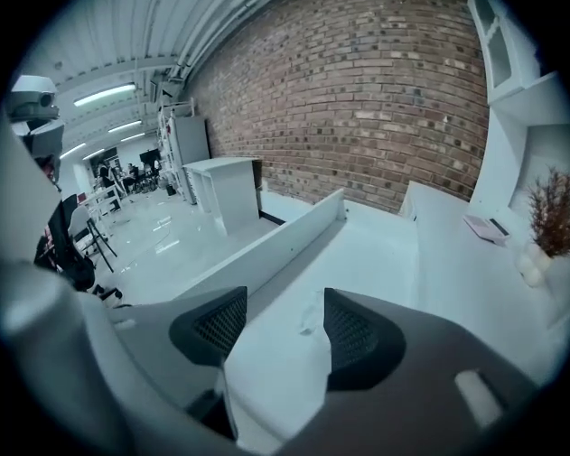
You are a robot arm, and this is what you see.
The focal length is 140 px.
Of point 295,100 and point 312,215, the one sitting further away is point 295,100.
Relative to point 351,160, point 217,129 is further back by 35.7 inches.
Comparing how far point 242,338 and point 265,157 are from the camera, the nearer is point 242,338.
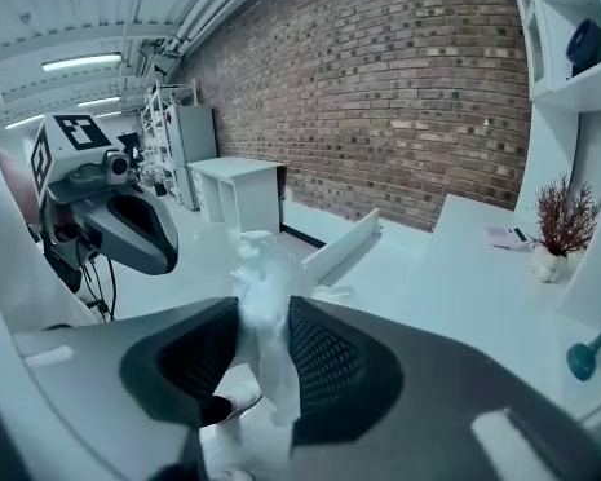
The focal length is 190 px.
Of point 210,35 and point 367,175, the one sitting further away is point 210,35.
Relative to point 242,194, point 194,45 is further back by 10.4 inches.
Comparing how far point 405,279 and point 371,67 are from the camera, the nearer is point 405,279.
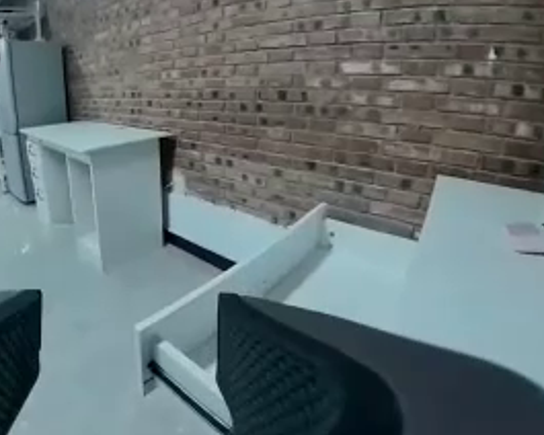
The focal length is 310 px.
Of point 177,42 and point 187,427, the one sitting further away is point 177,42.
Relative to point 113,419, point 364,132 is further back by 14.7 inches.
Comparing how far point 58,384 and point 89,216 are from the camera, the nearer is point 58,384.
